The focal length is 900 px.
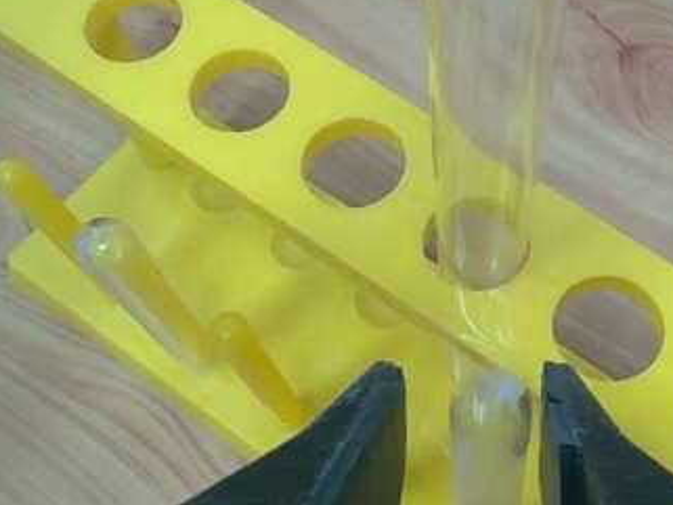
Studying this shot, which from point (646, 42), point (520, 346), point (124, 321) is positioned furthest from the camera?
point (646, 42)

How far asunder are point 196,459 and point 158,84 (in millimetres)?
110

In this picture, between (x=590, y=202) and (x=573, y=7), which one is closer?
(x=590, y=202)

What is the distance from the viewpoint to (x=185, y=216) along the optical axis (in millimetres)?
283

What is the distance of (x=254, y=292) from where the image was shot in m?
0.27

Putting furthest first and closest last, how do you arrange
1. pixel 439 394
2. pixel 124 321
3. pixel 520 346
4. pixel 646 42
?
pixel 646 42, pixel 124 321, pixel 439 394, pixel 520 346

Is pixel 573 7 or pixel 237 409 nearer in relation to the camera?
pixel 237 409

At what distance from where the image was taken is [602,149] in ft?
0.94

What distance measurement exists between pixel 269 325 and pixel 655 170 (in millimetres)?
132

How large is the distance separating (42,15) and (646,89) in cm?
18.6

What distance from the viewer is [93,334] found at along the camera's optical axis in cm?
27.8

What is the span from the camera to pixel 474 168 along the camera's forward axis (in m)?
0.14

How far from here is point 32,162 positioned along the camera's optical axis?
0.32m

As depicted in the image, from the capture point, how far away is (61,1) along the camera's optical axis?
0.22 meters

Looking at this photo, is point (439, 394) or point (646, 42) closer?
point (439, 394)

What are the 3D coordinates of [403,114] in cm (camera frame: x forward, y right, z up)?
(19.6, 1.5, 3.0)

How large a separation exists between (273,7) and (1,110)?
0.317 ft

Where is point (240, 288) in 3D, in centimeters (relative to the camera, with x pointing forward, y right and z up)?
(27.1, -2.6, -1.0)

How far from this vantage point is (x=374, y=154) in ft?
0.94

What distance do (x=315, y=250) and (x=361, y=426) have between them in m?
0.08

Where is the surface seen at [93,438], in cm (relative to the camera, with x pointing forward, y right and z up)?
(27.2, -6.7, -5.3)

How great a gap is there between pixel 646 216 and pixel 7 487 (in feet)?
0.67

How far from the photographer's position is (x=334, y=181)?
0.28 meters
